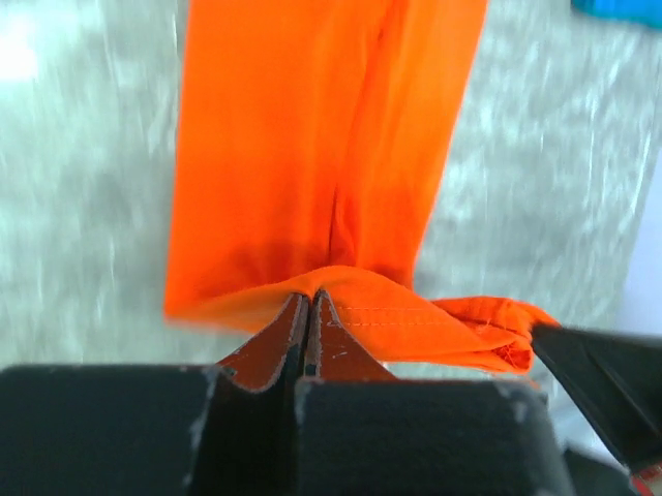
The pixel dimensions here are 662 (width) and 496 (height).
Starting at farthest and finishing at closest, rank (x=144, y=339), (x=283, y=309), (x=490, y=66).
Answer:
(x=490, y=66)
(x=144, y=339)
(x=283, y=309)

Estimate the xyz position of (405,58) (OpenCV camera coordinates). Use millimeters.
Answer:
(52, -132, 276)

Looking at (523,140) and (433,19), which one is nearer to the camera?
(433,19)

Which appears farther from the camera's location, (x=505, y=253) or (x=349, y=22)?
(x=505, y=253)

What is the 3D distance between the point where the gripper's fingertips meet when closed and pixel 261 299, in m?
0.073

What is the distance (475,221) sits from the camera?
367mm

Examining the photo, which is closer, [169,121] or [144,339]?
[169,121]

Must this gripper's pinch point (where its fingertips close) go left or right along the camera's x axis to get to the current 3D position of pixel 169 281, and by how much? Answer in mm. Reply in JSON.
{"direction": "left", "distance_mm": 89}

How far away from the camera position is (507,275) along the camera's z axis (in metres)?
0.414

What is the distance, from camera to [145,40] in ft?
0.669

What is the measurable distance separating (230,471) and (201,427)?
14 millimetres

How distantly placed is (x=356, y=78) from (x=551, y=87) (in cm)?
22.4

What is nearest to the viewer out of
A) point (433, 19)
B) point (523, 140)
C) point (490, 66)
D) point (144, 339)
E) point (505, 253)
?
point (144, 339)

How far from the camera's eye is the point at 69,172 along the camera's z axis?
0.202 m

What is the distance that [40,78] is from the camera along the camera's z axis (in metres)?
0.187

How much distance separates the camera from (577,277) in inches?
19.34

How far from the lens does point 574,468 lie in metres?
0.375

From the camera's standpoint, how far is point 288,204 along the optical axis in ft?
0.858

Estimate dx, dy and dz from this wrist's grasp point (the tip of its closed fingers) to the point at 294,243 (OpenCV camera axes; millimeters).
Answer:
(-17, -23, 120)

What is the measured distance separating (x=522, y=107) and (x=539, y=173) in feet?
0.236

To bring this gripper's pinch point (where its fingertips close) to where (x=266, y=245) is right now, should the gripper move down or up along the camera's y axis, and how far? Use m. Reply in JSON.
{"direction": "up", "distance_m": 0.021}

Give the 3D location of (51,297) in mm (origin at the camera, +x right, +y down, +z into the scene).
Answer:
(-147, 24, 211)

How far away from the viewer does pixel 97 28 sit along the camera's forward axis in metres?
0.193

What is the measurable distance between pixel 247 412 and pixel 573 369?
0.240 meters

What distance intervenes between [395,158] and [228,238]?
0.440ft

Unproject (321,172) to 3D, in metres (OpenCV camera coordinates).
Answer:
(-0.006, -0.052, 0.269)

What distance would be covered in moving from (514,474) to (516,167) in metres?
0.397
